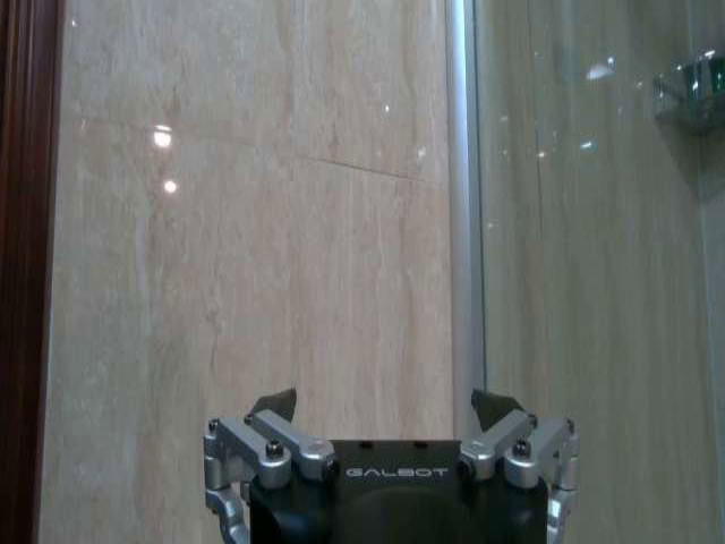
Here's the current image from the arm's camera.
Question: Distance of point x=544, y=388 relative to point x=117, y=153, in cm?
Answer: 70

Question: From this vantage point, how far off is point x=708, y=260, in cm?
Answer: 99

Question: Is point x=544, y=388 nearer to the point the photo was taken from than point x=117, y=153? True or false?
Answer: False.

Question: Give me the depth of point x=299, y=270. Give it in cm.
Answer: 48

Question: Find the distance between point x=653, y=397 and the camera. Give it in cm.
Answer: 82

Question: Does the camera see point x=645, y=227 at a greater distance than point x=206, y=343? True or false?
Answer: True.

